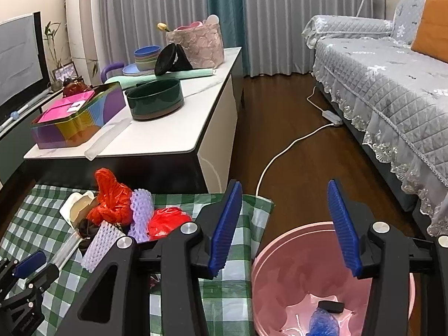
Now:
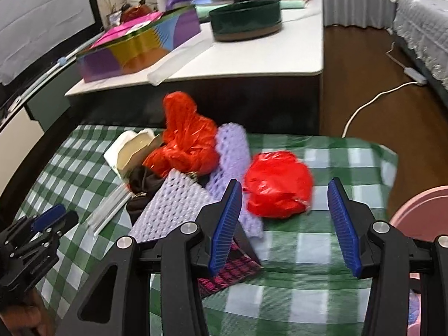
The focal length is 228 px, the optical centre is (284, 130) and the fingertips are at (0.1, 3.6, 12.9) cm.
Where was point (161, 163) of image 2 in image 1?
[98, 217]
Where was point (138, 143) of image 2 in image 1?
[83, 203]
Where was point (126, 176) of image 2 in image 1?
[76, 226]
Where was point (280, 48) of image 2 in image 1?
[180, 125]
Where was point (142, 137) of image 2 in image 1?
[85, 198]
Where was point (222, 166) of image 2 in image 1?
[134, 219]
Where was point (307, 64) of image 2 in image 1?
[189, 142]
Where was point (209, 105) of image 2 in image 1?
[128, 174]
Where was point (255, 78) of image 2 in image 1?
[155, 156]
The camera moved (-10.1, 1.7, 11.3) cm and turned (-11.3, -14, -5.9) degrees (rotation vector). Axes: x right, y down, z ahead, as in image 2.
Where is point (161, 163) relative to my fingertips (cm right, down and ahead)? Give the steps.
Match in image 1: (98, 217)
Lens distortion: too large to triangulate
Estimated depth ≈ 23.0 cm
Right of the camera ≈ -13.9 cm
Down from the camera ≈ 3.8 cm
Offset = (right, down, depth) − fingertips = (-13.9, 3.8, 23.0) − (0.1, 3.6, 12.9) = (-14.0, 0.2, 10.1) cm
Between the fingers? no
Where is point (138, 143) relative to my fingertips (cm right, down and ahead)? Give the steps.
Match in image 1: (83, 203)
Lens distortion: too large to triangulate
Estimated depth ≈ 25.6 cm
Right of the camera ≈ -19.2 cm
Down from the camera ≈ 1.7 cm
Offset = (right, down, depth) − fingertips = (-19.2, 1.7, 25.6) − (0.1, 3.6, 12.9) = (-19.3, -1.9, 12.7) cm
Between the fingers? no
